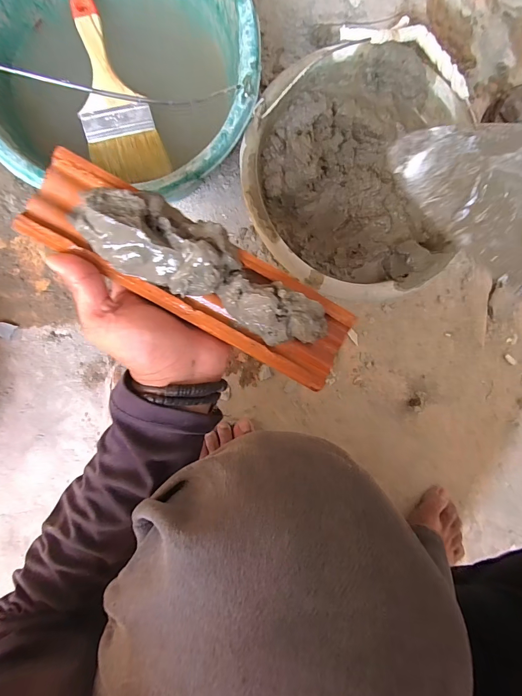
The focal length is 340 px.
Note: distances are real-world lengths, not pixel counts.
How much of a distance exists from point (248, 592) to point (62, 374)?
1.449 ft

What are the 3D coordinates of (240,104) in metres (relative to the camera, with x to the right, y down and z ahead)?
(-0.019, -0.222, 0.304)

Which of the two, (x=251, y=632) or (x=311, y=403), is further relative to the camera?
(x=311, y=403)

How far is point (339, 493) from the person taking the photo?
0.425ft

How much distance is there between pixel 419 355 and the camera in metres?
0.523

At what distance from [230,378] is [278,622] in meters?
0.394

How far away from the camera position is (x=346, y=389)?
0.512 meters

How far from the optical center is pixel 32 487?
449 millimetres

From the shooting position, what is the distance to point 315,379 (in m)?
0.248

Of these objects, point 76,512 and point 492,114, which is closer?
point 76,512

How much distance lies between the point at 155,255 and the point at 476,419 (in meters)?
0.547

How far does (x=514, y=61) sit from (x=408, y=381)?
0.537 metres

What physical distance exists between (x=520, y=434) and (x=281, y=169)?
534 mm

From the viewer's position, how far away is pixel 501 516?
0.546 meters

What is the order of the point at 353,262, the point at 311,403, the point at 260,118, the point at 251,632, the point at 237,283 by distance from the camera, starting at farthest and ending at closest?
1. the point at 311,403
2. the point at 353,262
3. the point at 260,118
4. the point at 237,283
5. the point at 251,632

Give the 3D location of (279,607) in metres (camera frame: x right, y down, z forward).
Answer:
(0.006, 0.076, 0.102)

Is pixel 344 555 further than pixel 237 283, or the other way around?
pixel 237 283

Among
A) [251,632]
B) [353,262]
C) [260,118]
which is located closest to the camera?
[251,632]

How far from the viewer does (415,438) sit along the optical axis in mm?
522

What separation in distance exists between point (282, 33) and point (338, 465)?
0.616 metres

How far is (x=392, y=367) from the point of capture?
51.7cm

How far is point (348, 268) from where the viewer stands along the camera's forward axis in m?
0.361

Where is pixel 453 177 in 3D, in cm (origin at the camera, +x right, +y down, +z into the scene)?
(10.8, -9.6, 19.0)
